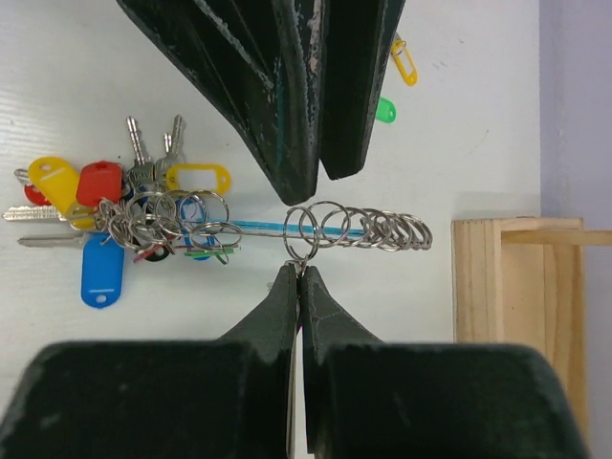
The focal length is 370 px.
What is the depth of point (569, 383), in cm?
53.2
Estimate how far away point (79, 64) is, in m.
0.227
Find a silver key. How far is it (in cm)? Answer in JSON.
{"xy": [75, 239], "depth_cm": 22.3}
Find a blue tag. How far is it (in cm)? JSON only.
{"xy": [102, 260], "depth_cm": 22.2}
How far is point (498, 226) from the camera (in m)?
0.396
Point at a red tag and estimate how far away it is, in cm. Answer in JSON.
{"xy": [100, 177], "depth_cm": 21.1}
